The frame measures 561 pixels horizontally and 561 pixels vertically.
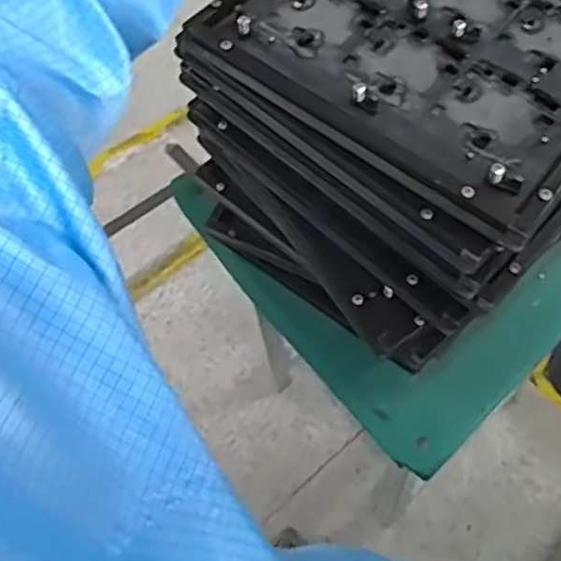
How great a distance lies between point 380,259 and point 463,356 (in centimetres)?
17.4

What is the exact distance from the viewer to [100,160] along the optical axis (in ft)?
4.625

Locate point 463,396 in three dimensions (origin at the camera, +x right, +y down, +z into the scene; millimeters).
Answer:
(152, 92, 574)

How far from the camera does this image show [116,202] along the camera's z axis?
4.485 ft

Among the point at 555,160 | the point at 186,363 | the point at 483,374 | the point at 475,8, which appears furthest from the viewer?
the point at 186,363

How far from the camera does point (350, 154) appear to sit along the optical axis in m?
0.423

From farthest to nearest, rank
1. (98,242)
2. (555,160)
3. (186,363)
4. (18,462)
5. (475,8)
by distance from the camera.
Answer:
(186,363) > (475,8) > (555,160) > (98,242) > (18,462)

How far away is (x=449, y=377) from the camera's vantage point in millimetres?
580

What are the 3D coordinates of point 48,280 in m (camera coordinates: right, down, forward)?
(-0.085, -0.002, 0.262)

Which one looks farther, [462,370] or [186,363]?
[186,363]

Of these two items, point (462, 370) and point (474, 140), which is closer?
point (474, 140)

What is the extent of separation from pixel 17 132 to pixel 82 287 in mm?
67

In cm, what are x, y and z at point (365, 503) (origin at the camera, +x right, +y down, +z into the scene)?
(13.3, 32.7, 109.9)

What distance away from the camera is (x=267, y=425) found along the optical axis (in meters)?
1.171

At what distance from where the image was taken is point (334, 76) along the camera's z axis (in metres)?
0.433

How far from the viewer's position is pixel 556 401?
44.39 inches

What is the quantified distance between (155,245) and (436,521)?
68.5cm

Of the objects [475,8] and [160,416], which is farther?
[475,8]

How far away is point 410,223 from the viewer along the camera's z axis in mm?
411

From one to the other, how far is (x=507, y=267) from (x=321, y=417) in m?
0.772

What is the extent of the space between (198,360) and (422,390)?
678mm

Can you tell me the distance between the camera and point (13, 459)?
230 millimetres

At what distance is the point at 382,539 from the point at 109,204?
0.774 m
